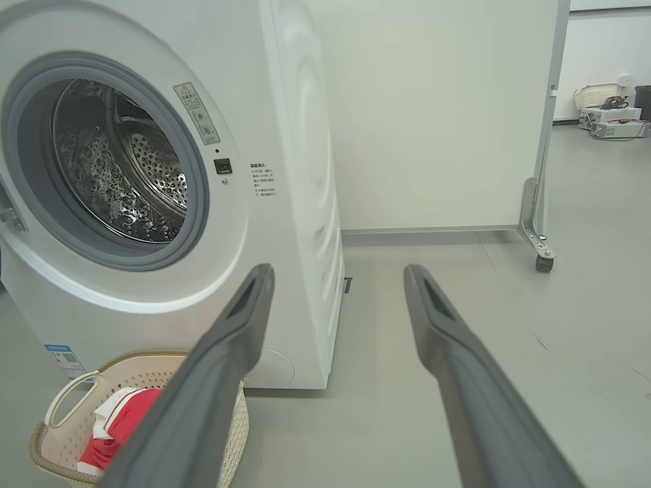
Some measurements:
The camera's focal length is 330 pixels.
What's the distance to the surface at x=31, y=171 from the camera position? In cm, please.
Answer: It's roughly 54.1 cm from the lens.
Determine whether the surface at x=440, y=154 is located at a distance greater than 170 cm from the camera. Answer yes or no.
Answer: No
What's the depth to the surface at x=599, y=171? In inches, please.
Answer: Looks like 72.7 in.
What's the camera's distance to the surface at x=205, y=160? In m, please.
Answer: 0.488 m from the camera.
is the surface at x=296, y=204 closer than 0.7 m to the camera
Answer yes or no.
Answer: Yes
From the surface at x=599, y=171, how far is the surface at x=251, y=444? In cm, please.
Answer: I get 222.6 cm.
